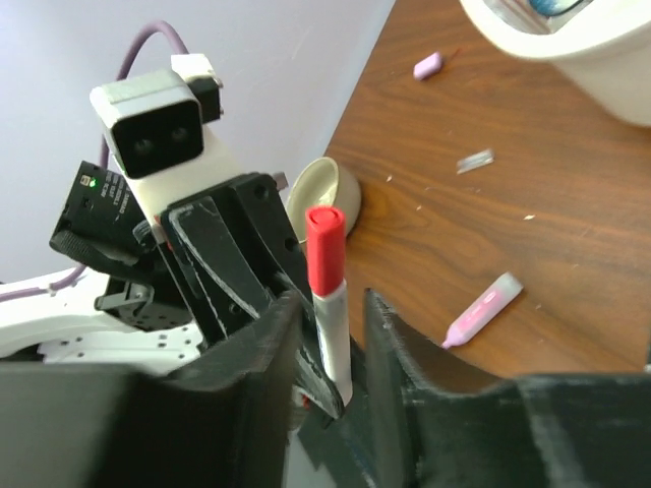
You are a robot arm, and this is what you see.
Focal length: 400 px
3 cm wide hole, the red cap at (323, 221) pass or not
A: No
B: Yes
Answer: B: Yes
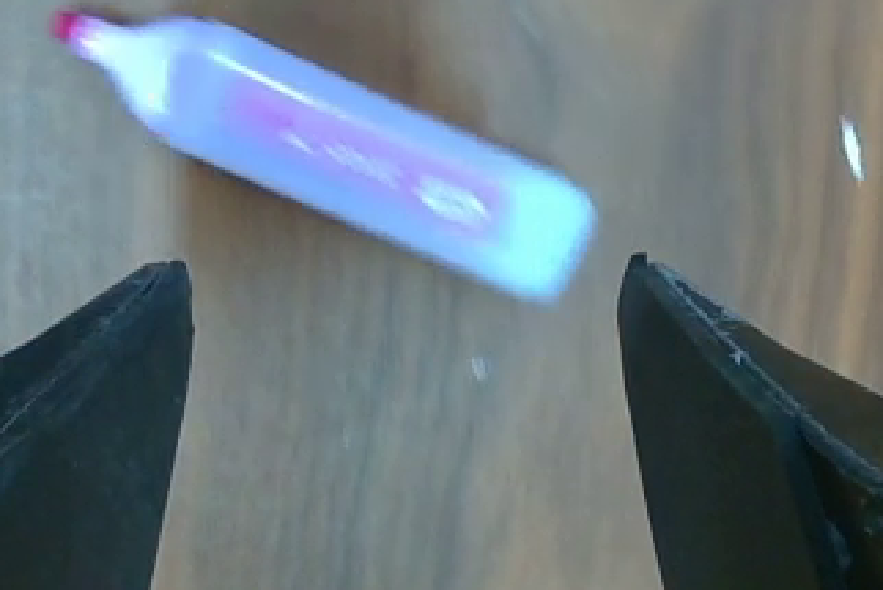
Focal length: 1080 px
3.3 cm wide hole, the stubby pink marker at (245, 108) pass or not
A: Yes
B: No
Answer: A: Yes
